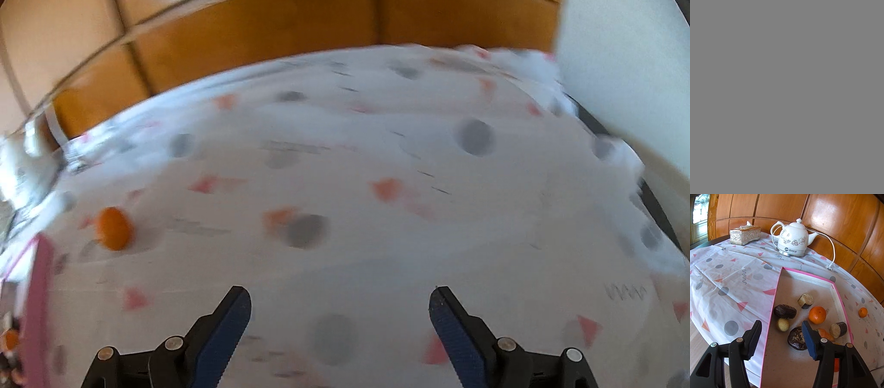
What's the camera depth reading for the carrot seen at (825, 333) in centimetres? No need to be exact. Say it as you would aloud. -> Sixteen centimetres
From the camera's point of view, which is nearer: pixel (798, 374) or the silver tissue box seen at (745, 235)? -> Pixel (798, 374)
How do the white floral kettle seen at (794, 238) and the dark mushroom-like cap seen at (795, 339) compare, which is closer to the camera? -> The dark mushroom-like cap
